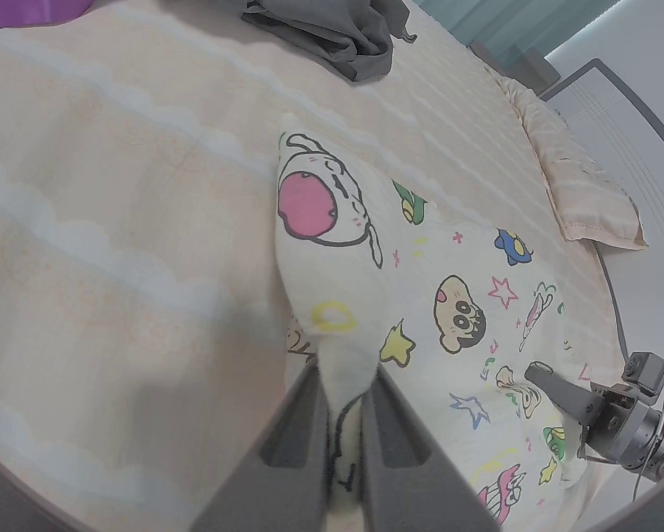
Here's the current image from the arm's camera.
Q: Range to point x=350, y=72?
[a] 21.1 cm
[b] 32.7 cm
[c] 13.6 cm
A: a
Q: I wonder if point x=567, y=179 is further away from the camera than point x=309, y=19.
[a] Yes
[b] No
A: a
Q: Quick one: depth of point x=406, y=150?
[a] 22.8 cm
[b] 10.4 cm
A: a
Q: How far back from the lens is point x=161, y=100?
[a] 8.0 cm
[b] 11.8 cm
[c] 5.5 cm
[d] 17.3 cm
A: b
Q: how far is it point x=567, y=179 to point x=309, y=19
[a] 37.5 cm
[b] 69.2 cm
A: b
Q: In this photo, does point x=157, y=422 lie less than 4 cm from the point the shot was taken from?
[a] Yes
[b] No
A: b
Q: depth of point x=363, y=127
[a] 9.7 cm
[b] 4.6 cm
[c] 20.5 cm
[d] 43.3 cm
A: c
